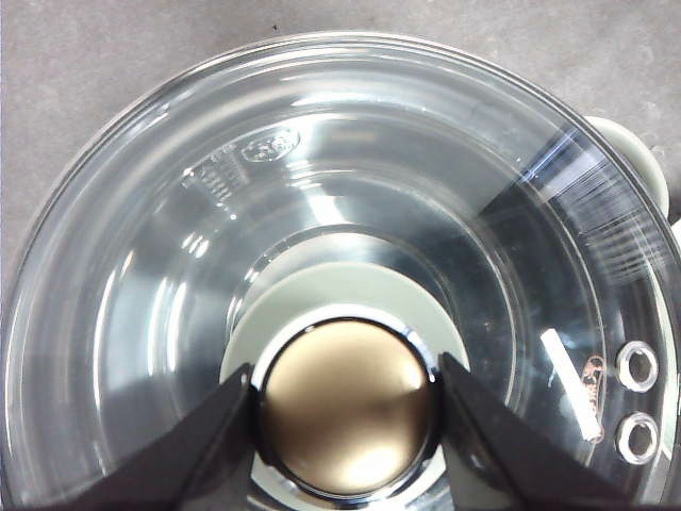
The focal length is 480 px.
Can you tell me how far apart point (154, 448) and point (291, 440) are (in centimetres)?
2.3

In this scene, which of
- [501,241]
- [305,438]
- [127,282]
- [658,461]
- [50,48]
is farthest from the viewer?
[50,48]

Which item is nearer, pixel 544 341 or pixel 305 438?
pixel 305 438

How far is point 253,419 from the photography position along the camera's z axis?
110mm

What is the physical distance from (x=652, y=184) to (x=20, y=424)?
0.862ft

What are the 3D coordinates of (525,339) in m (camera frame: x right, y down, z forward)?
(0.076, 0.038, 0.217)

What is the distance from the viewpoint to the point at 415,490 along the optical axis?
0.07 meters

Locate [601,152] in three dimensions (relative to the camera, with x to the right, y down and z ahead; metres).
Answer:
(0.092, -0.038, 0.180)

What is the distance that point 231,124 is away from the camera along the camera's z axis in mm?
192

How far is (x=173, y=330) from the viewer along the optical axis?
0.728 ft

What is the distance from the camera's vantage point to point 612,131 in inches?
8.42

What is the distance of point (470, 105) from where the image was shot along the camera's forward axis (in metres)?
0.19

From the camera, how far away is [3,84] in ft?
1.09

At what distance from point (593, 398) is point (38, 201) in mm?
343

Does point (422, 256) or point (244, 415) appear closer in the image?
point (244, 415)

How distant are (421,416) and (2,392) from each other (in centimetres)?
14.5

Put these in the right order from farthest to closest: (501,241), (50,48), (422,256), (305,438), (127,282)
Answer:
(50,48) → (422,256) → (501,241) → (127,282) → (305,438)

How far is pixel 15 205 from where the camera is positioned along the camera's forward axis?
0.32 m

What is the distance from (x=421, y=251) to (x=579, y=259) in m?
0.08

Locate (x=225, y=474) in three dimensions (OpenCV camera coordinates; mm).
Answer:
(-23, 39, 86)

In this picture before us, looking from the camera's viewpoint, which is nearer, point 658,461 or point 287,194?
point 658,461

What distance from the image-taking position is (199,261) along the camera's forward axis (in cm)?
22.6
